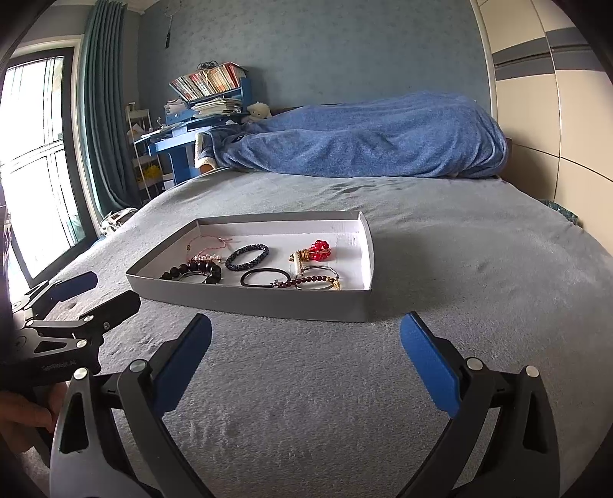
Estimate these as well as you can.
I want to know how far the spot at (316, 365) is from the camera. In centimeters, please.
The depth is 16.5 cm.
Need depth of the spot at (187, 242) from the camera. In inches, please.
That's 14.6 in.
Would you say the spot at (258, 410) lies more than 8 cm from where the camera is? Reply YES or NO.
YES
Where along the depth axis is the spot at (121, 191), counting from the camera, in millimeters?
It's roughly 1538 mm from the lens.
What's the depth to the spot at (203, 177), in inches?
It's roughly 32.9 in from the lens.
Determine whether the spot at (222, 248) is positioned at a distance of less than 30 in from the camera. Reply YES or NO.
YES
